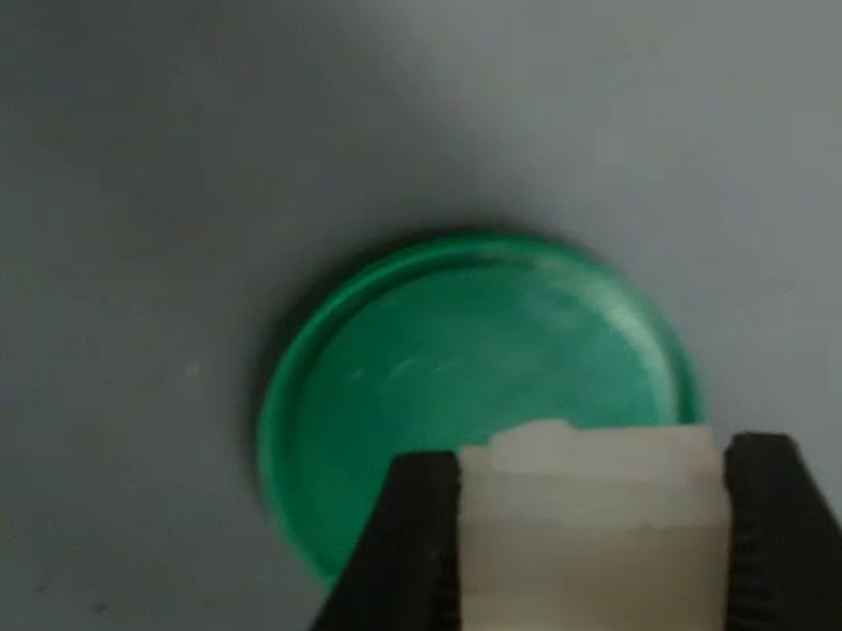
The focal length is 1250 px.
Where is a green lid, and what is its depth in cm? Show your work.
Position in the image: (468, 392)
Edge pixels: (255, 458), (635, 289)
Size in pixels = sqrt((635 - 255)^2 + (458 - 289)^2) = 416 px
Real size: about 7.8 cm
Depth = focal length * real size / size in pixels = 1250 * 7.8 / 416 = 23.4 cm
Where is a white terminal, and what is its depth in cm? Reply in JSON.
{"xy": [586, 536], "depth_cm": 11.1}
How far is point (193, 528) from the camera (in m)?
0.24
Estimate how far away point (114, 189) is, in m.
0.22
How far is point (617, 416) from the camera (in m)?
0.25
